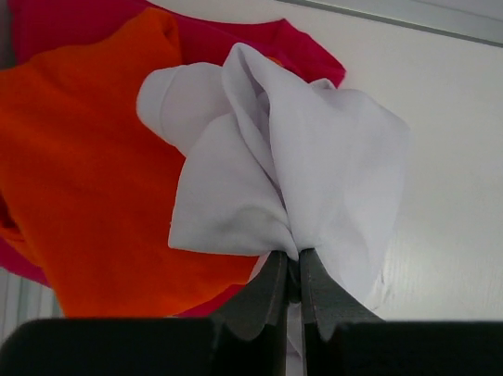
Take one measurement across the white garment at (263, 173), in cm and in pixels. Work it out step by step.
True size ≈ 7.3 cm
Edges: (240, 254), (292, 74)
Apparent size = √((292 - 240)² + (254 - 74)²) = 187 px
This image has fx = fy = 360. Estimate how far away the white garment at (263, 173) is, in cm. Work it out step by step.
Distance from the camera = focal length × true size / apparent size = 360 × 7.3 / 187 = 14.1 cm
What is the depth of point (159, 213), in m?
0.23
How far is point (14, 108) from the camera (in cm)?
21.9
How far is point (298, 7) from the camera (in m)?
0.30
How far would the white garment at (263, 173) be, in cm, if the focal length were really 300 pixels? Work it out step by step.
Distance from the camera = focal length × true size / apparent size = 300 × 7.3 / 187 = 11.7 cm
